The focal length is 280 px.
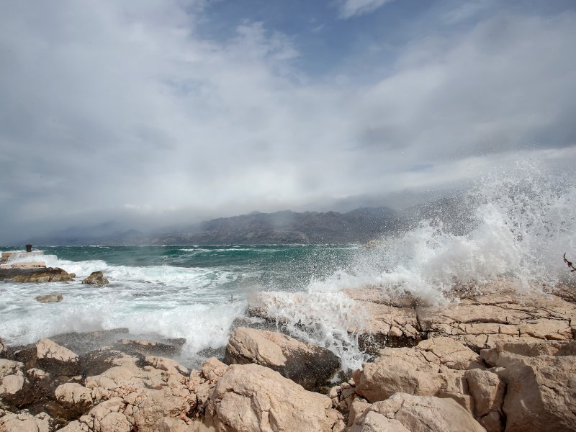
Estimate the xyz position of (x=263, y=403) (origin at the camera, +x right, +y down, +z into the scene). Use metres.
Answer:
(-0.30, 2.27, 3.34)

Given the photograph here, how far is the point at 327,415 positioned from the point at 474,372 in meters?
1.84

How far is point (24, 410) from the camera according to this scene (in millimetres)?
4160

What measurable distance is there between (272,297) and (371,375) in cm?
524

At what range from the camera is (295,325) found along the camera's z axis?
7672 mm

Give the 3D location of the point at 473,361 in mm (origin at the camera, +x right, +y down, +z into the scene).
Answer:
(2691, 2117, 4004)

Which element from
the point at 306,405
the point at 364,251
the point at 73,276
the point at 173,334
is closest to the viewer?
the point at 306,405

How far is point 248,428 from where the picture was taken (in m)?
3.20

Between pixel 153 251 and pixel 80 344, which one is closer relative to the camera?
pixel 80 344

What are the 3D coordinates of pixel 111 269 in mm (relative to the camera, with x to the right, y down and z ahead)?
(-15897, 4844, 24906)

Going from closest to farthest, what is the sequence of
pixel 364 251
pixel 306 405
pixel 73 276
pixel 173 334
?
pixel 306 405, pixel 173 334, pixel 73 276, pixel 364 251

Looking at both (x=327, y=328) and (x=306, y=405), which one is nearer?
(x=306, y=405)

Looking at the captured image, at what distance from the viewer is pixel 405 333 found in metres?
6.42

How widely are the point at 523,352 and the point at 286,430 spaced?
3.21m

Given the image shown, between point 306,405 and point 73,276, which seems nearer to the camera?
point 306,405

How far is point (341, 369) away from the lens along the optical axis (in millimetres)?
5918

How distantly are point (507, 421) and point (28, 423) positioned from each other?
5.90 metres

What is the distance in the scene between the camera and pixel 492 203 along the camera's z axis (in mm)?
10430

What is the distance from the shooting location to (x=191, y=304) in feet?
38.0

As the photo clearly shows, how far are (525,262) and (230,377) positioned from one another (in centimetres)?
919

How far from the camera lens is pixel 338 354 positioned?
6371mm

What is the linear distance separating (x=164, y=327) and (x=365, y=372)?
6911 mm

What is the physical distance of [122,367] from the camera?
16.3 ft
